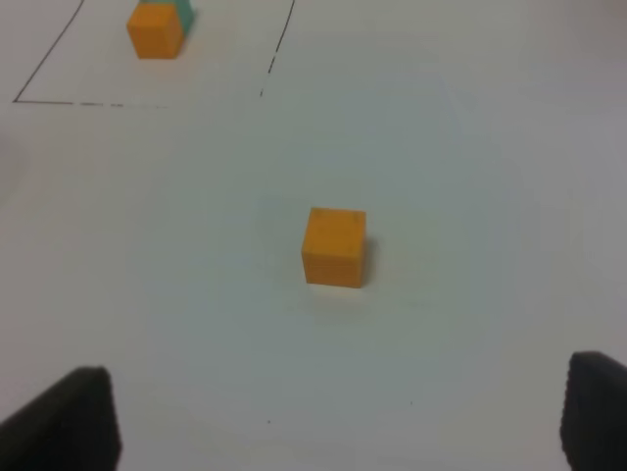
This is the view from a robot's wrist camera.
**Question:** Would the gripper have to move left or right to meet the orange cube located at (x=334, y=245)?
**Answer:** Right

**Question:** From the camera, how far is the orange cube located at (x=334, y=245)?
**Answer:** Around 0.390 m

